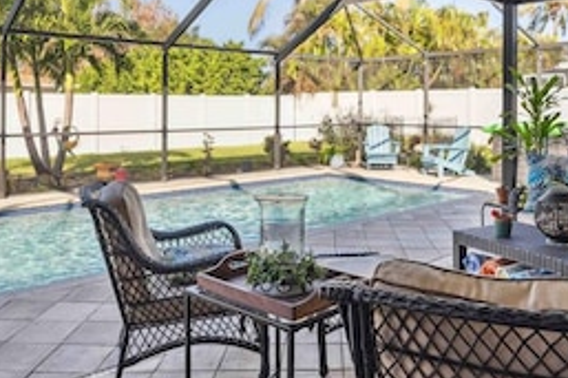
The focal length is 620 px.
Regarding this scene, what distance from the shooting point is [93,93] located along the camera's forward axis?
1172 cm

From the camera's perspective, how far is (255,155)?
12175 mm

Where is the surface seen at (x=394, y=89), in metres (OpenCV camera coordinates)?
(2.40, -2.17, 13.05)

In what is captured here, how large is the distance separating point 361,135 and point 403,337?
10.9 m

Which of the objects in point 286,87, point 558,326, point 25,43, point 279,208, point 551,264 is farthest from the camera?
point 286,87

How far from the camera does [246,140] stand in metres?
11.8

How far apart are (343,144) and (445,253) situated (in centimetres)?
687

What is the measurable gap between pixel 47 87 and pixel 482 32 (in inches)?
397

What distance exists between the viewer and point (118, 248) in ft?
9.05

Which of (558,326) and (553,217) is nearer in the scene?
(558,326)

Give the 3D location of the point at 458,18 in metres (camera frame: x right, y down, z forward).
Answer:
(4.34, -4.23, 14.70)

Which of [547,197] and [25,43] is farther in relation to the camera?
[25,43]

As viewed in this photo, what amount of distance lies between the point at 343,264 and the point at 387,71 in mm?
9111

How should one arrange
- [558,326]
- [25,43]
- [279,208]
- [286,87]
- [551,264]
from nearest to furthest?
[558,326]
[279,208]
[551,264]
[25,43]
[286,87]

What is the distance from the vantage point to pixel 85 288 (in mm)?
4598

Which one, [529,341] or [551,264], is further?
[551,264]

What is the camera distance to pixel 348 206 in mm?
8916

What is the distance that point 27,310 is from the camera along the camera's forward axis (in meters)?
4.15

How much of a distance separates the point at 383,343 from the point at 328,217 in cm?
620

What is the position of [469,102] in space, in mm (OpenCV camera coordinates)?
(3635, -1707, 11772)

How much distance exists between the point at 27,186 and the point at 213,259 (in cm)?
870

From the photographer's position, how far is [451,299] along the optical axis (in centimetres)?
133

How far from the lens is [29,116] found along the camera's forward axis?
36.9 ft
